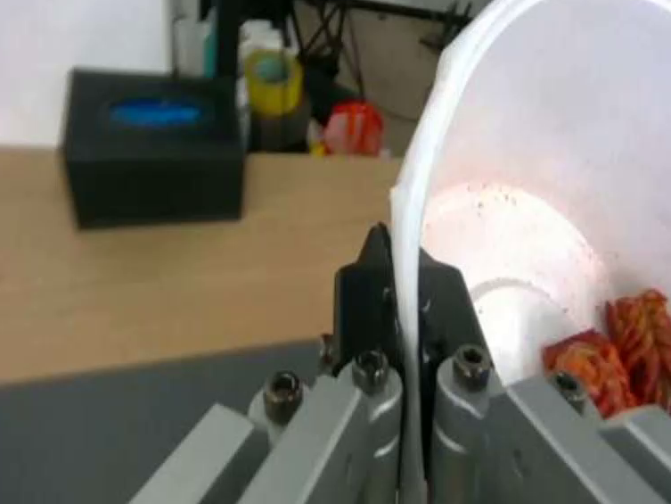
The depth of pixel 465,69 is 13.0 cm.
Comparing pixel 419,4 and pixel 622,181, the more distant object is pixel 419,4.
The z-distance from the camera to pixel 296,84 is 96.6 cm.
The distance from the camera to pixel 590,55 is 18.2 cm.
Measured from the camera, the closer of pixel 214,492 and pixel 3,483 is pixel 214,492.
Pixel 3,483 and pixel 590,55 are 50.2 cm apart.
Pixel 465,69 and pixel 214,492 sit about 10.9 cm from each other.
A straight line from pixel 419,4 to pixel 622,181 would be 335.7 cm long.
